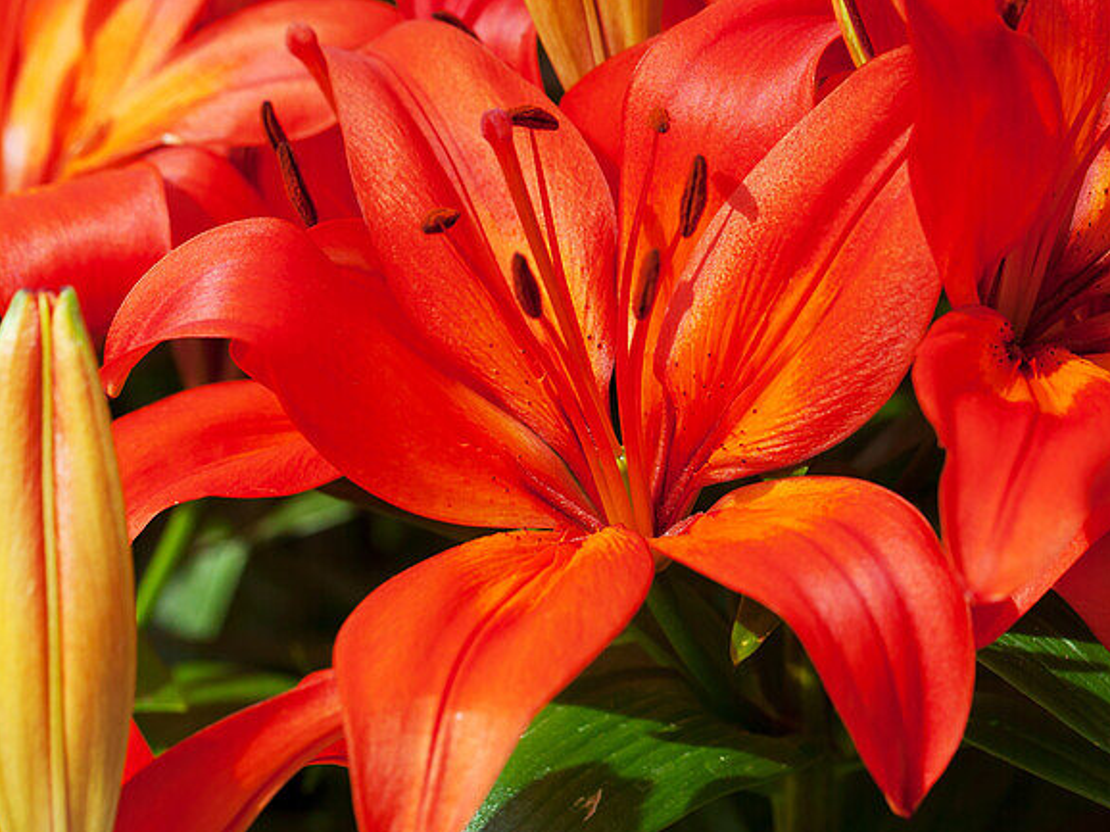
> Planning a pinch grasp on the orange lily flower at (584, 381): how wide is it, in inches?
5.6 inches.
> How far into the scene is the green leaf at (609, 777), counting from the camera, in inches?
18.4 inches.
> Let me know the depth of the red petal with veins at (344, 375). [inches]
17.6 inches.
